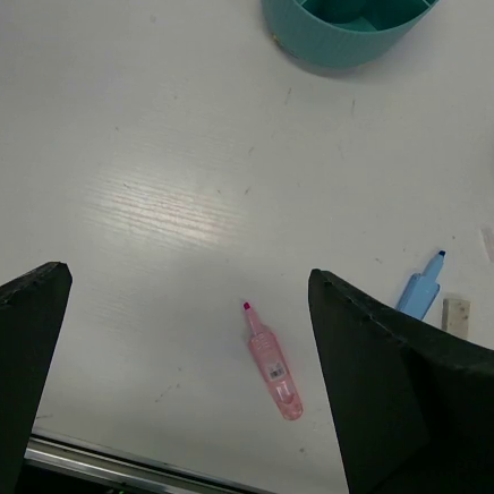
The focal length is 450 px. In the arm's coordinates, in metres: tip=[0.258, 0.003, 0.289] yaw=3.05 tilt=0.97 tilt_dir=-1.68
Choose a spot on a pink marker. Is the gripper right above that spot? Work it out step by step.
Pink marker: at (273, 363)
Where the gripper would land: (191, 270)
Offset right in the picture ~ 0.077 m
Offset up in the picture ~ -0.085 m
Picture right, in the arm's axes = (cos(yaw), sin(yaw)) = (cos(3.05), sin(3.05)) = (-0.996, 0.091)
Picture up, in the arm's axes = (-sin(yaw), cos(yaw)) = (-0.091, -0.996)
Move = offset right * picture right + offset up * picture up = 0.077 * (-0.996, 0.091) + (-0.085) * (-0.091, -0.996) = (-0.069, 0.092) m
Target = tip + move = (0.258, 0.003) + (-0.069, 0.092) = (0.189, 0.095) m
Distance to move = sqrt((-0.069)**2 + 0.092**2) = 0.115 m
Lined up (within 0.02 m)? 0.115 >= 0.02, so no
